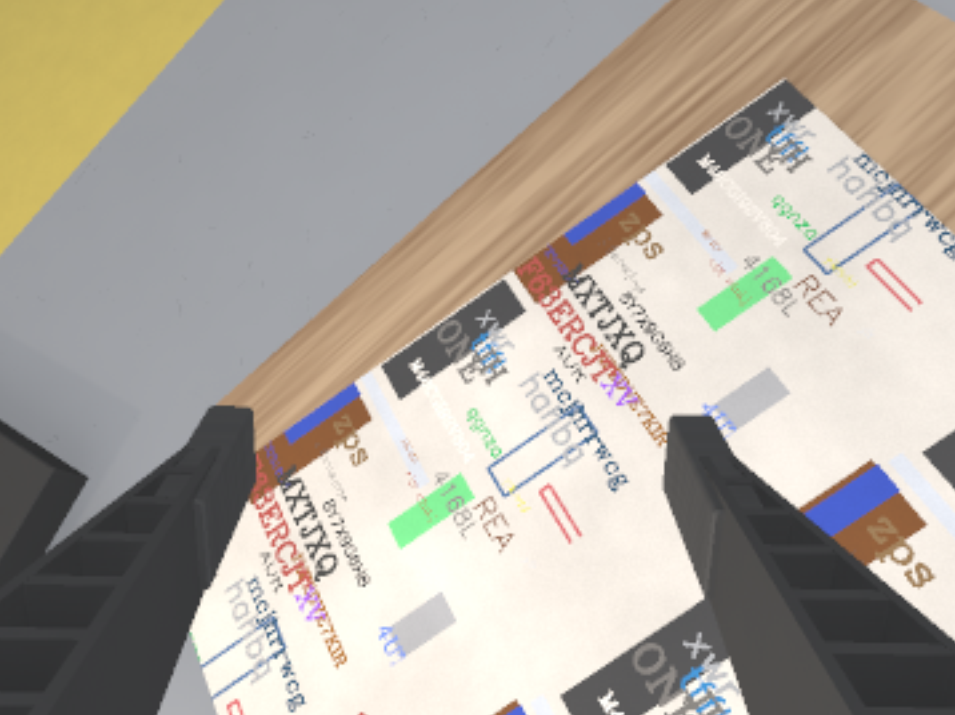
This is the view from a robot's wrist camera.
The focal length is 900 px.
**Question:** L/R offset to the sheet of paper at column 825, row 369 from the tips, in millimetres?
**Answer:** Right 116 millimetres

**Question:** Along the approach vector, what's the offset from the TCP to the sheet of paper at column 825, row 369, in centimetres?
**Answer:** 10.1 centimetres

